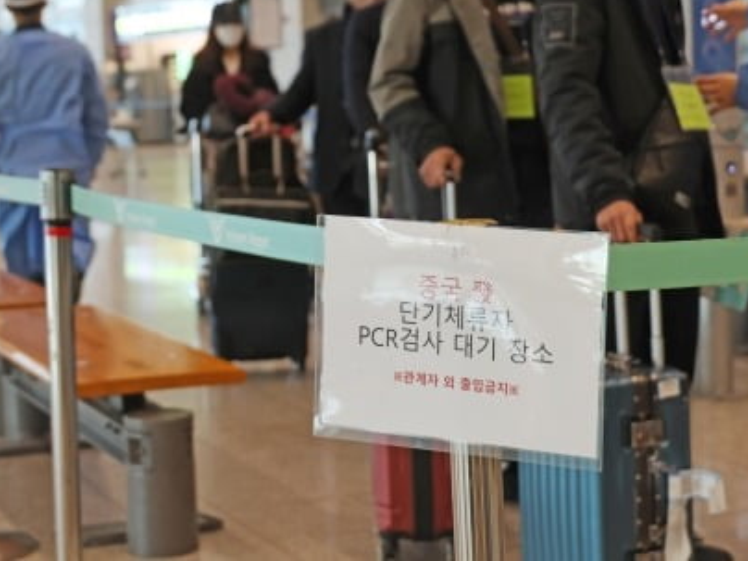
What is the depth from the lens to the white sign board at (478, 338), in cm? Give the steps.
Opposite edges: (318, 340), (603, 338)
Physical size parallel to the image plane ≈ 34.2 cm
Apparent size = √((603 - 318)² + (340 - 338)²) = 285 px
Focal length ≈ 1590 px
Depth = focal length · physical size / apparent size = 1590 · 34.2 / 285 = 190.8 cm
